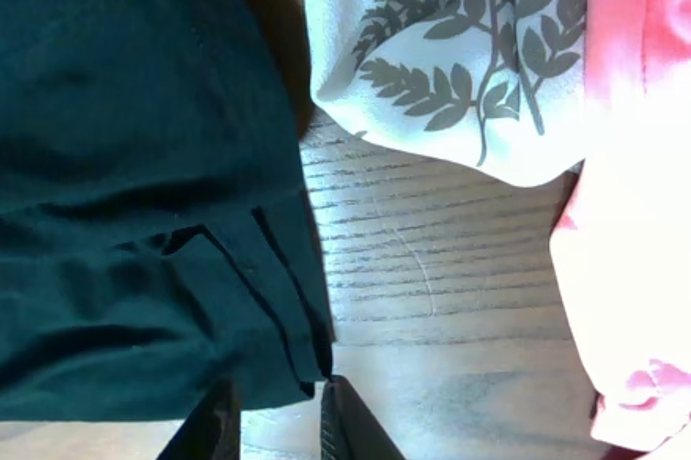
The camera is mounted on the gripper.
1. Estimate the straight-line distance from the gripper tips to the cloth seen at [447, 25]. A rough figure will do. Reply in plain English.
The Euclidean distance from the gripper fingertips to the cloth seen at [447, 25] is 9 cm.
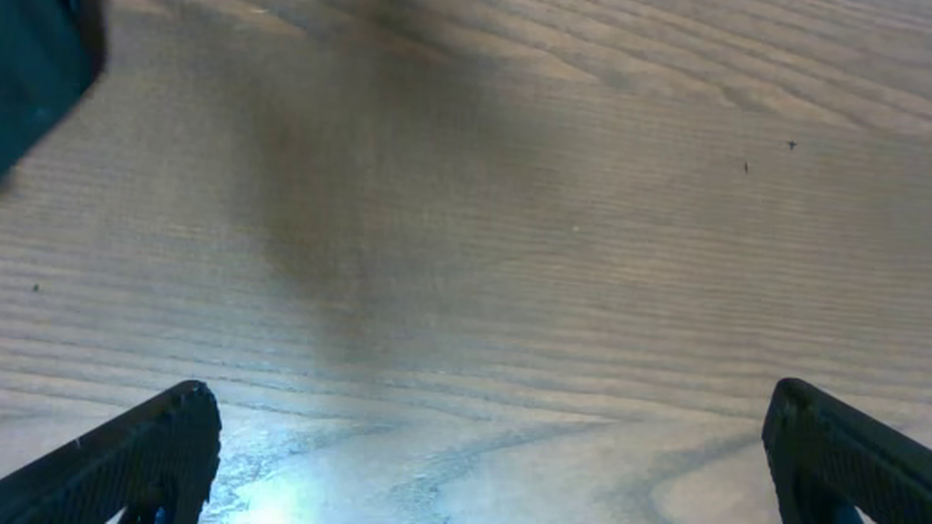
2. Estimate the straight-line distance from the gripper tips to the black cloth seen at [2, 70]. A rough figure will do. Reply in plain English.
The Euclidean distance from the gripper fingertips to the black cloth seen at [2, 70] is 24 cm.
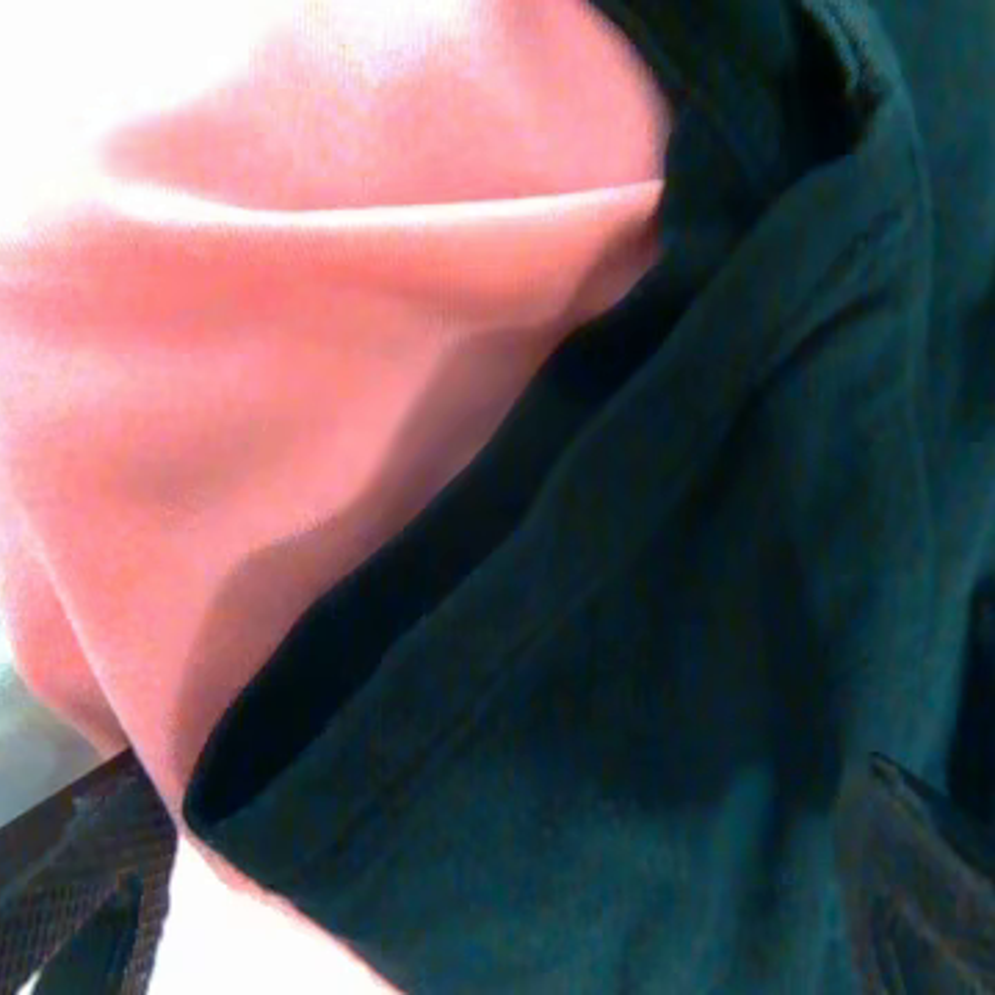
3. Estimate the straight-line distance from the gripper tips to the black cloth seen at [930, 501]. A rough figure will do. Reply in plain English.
The Euclidean distance from the gripper fingertips to the black cloth seen at [930, 501] is 6 cm.
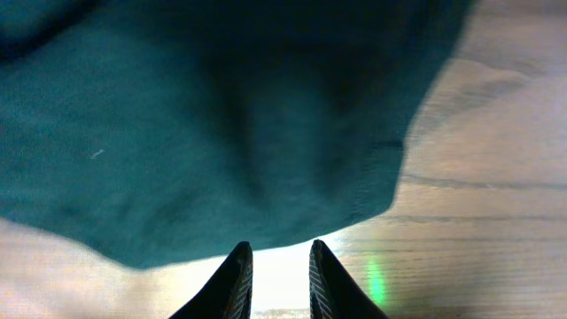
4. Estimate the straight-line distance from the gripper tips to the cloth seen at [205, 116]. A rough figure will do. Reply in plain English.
The Euclidean distance from the gripper fingertips to the cloth seen at [205, 116] is 6 cm.
